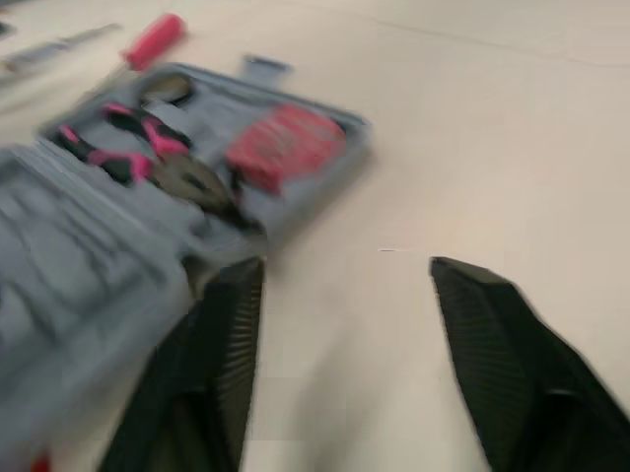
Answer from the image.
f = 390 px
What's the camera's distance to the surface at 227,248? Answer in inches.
6.2 in
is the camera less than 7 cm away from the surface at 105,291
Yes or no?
no
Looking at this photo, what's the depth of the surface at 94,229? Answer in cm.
17.9 cm
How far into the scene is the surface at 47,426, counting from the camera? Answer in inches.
4.6 in
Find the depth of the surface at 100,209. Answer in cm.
18.7 cm
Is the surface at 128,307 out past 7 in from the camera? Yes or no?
no
